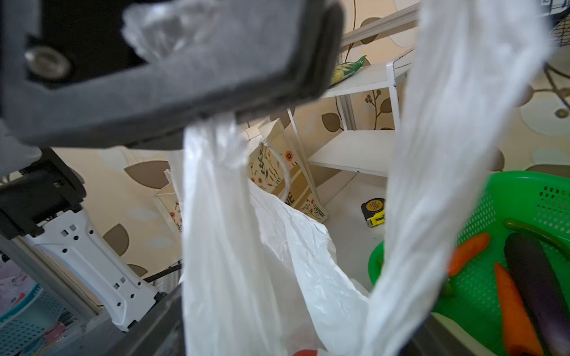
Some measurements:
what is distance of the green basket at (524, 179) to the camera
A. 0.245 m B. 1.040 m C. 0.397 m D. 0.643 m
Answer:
C.
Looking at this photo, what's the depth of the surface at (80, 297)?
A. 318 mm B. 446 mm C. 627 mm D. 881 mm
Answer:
C.
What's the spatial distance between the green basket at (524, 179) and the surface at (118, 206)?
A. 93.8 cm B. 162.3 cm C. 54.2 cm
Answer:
A.
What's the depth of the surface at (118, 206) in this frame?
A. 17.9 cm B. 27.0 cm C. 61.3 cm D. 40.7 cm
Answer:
C.
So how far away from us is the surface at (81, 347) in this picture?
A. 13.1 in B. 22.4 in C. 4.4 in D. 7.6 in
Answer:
B.
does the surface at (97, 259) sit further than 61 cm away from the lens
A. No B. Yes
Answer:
A.
